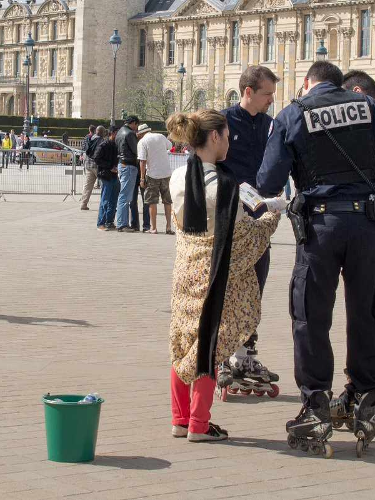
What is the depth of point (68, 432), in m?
4.383
